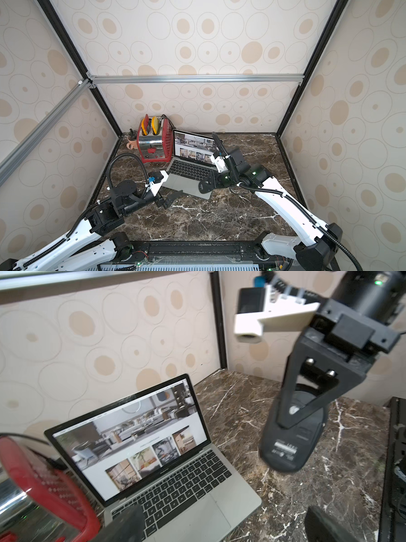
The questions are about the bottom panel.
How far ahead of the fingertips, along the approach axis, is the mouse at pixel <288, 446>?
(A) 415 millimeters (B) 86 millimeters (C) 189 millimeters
B

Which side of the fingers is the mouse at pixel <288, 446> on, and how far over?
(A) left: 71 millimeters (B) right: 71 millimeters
B

